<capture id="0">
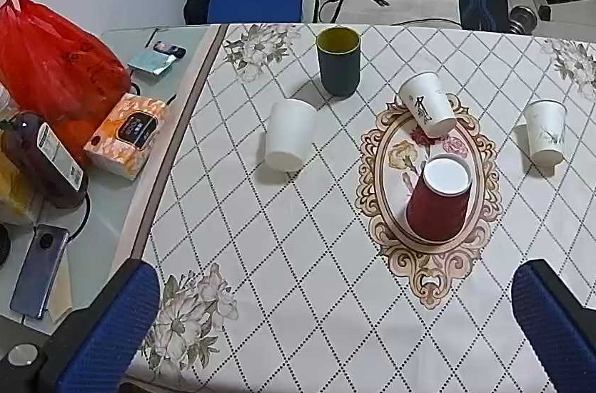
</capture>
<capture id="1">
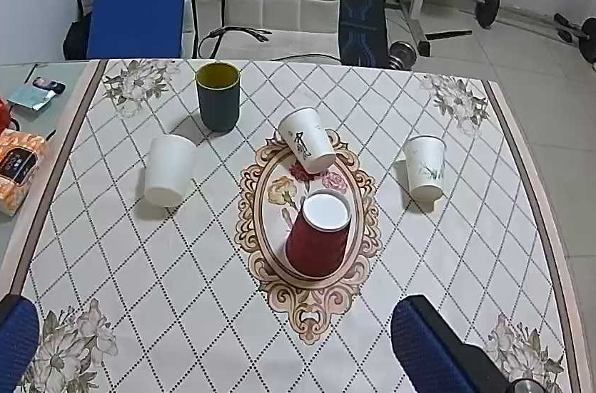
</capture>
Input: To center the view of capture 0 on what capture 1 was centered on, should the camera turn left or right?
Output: right
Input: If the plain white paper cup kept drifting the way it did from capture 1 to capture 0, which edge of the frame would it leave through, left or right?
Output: right
